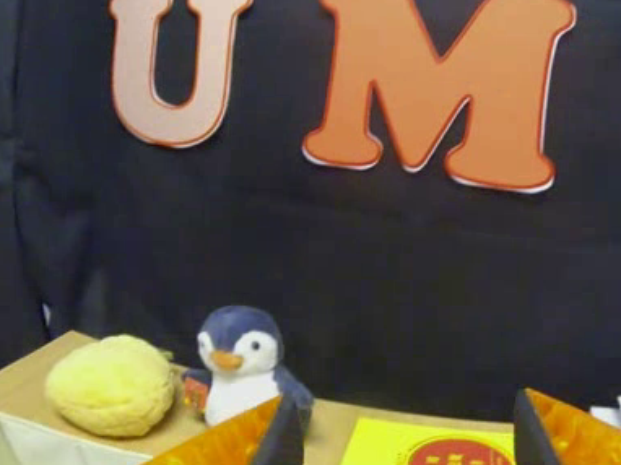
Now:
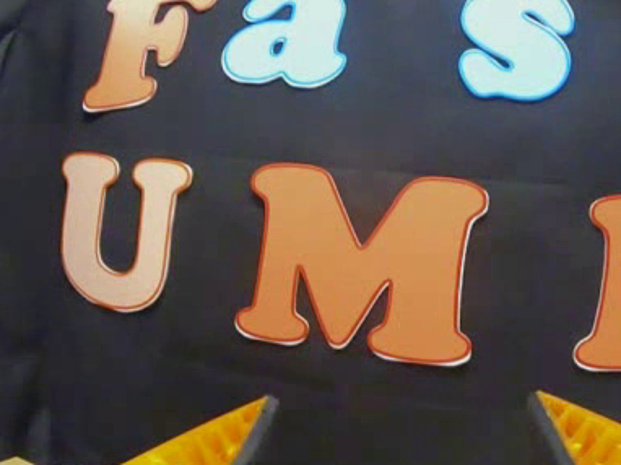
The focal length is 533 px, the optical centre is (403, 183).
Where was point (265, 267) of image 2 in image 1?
[336, 84]
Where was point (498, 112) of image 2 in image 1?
out of view
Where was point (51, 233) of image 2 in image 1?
[100, 74]
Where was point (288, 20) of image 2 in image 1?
out of view
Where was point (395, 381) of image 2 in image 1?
[473, 209]
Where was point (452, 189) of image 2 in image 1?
[537, 1]
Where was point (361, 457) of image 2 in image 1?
[434, 293]
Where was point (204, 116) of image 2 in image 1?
out of view
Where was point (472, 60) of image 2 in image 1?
out of view
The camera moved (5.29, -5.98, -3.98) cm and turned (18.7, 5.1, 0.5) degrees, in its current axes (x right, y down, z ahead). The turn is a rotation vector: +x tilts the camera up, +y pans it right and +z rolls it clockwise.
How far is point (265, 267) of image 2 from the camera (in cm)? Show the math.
In image 1: (336, 84)
Lens distortion: too large to triangulate
Depth ~ 90.7 cm
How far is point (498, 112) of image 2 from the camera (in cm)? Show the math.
In image 1: out of view, so can't triangulate
Depth ~ 90.8 cm
